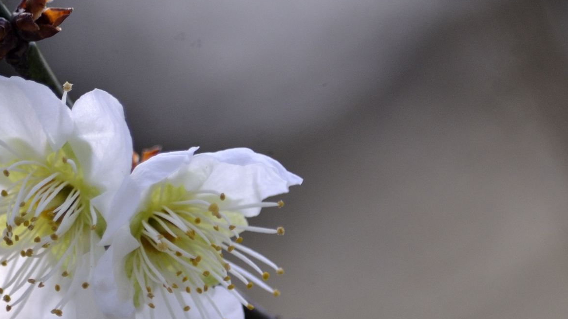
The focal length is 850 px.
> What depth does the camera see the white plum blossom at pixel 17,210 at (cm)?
7.2
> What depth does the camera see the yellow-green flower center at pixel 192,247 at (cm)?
7.7
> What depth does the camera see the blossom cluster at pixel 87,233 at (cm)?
7.4
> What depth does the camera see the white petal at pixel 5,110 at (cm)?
7.0
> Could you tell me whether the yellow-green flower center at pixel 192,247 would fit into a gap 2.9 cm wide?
Yes
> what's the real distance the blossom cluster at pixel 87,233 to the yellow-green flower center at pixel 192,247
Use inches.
0.4
